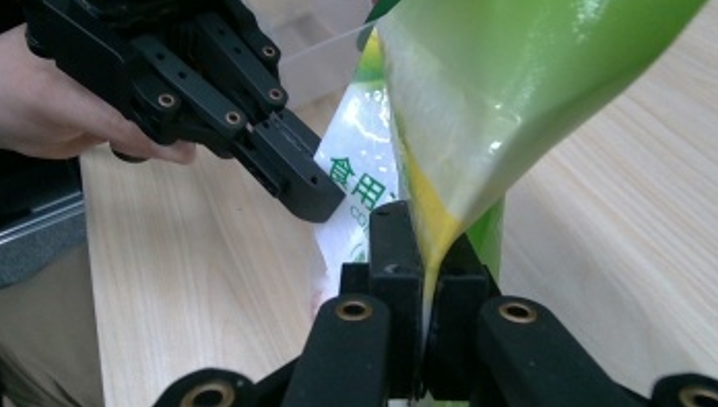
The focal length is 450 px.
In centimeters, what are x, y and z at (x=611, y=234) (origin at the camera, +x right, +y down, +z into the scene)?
(14.0, 1.7, 24.5)

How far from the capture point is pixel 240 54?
181mm

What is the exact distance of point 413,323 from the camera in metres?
0.077

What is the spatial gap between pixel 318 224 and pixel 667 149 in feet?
0.775

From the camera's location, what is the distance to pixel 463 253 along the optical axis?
0.270 feet

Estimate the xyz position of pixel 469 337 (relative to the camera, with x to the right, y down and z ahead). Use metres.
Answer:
(0.019, 0.023, 0.076)

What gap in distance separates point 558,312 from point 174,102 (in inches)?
7.82

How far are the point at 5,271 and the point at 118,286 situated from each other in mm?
1112

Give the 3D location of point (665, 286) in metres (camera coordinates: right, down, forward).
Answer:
(0.155, 0.042, 0.223)

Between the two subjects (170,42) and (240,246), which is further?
(240,246)

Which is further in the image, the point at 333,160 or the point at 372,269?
the point at 333,160

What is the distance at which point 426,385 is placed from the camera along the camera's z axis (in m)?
0.081

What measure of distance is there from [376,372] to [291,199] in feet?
0.394

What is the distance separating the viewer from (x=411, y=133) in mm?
93

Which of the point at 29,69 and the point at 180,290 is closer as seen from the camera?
the point at 29,69

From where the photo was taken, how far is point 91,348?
35.0 cm

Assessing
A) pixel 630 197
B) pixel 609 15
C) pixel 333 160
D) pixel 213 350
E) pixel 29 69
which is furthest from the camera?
pixel 630 197

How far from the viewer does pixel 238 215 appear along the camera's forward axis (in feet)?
0.956

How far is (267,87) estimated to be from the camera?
0.588 feet

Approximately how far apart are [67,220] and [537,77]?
1376 mm

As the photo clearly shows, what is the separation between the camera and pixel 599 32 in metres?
0.062

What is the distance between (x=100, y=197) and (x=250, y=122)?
0.655 feet

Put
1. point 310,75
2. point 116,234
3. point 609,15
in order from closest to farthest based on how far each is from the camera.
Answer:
point 609,15 → point 116,234 → point 310,75
